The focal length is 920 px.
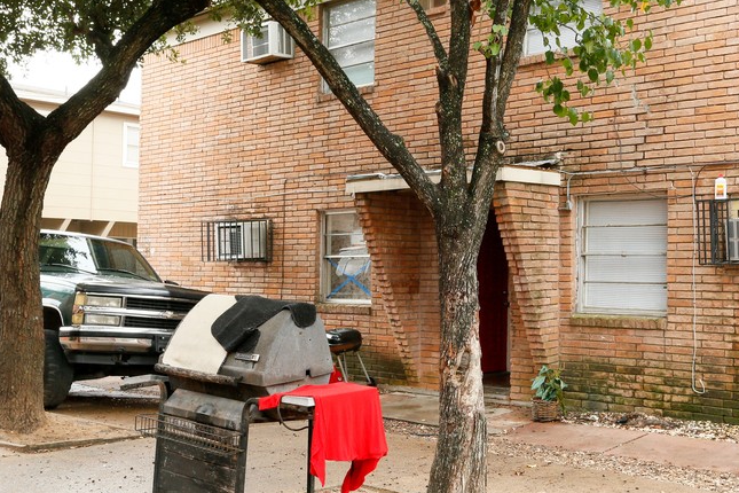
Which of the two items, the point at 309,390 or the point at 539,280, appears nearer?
the point at 309,390

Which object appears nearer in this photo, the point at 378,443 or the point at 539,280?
the point at 378,443

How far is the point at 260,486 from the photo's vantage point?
7022 millimetres

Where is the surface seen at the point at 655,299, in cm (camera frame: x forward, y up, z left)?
(937, -55, -297)

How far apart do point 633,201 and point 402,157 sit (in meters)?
4.74

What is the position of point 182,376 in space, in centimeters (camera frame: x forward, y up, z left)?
(530, -73, 105)

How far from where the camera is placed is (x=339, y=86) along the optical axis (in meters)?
5.81

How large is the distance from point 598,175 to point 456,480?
513 centimetres

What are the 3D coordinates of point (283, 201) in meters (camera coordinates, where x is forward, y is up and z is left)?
(13.14, 0.64, 1.21)

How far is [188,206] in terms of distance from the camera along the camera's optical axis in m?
14.8

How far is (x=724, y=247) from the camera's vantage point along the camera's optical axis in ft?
28.3

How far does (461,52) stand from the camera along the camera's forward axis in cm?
573

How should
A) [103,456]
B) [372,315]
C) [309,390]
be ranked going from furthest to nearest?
[372,315], [103,456], [309,390]

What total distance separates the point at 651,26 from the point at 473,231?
16.0 ft

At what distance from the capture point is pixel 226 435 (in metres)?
4.90

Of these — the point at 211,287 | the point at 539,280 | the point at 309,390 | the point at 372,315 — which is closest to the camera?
the point at 309,390

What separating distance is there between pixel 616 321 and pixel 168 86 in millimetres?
8974

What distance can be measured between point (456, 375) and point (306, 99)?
808 cm

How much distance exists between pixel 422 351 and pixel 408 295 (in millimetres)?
740

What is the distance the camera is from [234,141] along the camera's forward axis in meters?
14.0

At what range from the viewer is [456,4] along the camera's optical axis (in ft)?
19.1

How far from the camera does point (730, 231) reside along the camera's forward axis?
855 cm

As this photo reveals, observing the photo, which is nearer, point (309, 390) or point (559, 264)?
point (309, 390)
